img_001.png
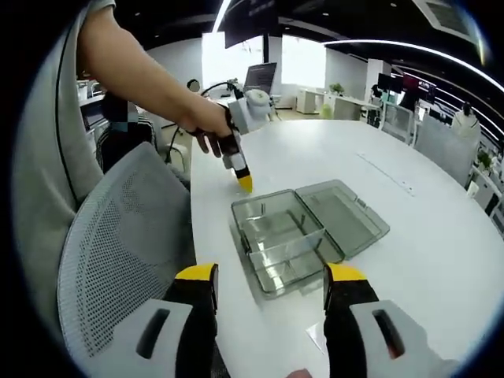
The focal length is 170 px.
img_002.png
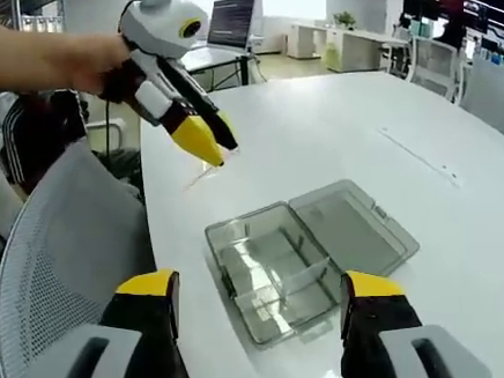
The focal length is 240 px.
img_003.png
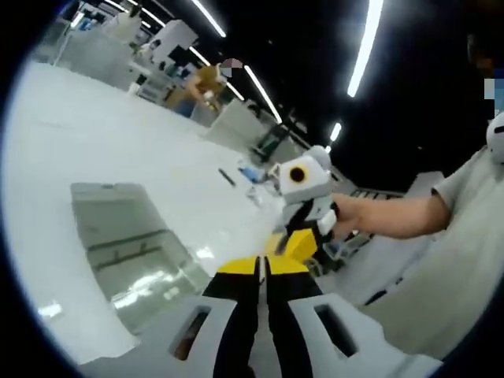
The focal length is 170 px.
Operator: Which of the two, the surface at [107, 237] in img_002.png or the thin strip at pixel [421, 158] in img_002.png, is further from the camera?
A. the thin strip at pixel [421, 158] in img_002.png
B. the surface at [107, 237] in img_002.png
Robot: A
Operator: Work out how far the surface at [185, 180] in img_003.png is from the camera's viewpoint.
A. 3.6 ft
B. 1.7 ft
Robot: B
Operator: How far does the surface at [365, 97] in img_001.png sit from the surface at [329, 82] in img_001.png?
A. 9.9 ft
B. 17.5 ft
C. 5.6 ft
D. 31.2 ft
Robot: C
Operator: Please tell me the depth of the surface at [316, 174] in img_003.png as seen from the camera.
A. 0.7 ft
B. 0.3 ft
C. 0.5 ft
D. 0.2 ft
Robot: A
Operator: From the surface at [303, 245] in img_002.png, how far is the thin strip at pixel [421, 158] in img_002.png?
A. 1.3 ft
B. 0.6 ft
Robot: A
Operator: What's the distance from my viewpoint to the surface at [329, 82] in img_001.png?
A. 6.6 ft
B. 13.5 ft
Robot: B
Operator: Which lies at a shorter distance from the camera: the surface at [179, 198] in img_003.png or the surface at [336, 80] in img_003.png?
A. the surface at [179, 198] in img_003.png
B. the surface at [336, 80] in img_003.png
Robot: A
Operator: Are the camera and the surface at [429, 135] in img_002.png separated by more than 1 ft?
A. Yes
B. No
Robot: A
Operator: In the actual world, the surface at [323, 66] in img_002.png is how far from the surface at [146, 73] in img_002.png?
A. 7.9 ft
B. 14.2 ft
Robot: B
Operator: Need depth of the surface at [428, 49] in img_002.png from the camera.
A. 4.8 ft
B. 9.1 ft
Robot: A
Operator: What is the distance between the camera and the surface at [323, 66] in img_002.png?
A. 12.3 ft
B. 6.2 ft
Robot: A
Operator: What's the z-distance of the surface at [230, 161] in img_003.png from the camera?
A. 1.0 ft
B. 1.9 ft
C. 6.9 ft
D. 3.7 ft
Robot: D
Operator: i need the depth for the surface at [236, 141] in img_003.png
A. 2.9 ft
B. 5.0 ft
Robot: B
